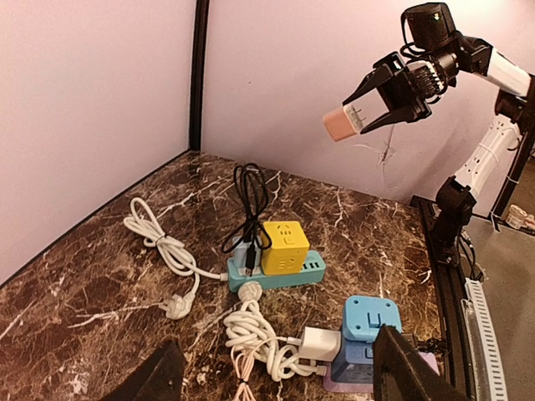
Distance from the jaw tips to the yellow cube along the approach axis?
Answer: Around 280 mm
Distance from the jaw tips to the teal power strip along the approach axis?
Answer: Around 302 mm
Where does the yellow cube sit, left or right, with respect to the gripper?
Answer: Right
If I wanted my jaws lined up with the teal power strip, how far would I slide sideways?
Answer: Right: 80 mm
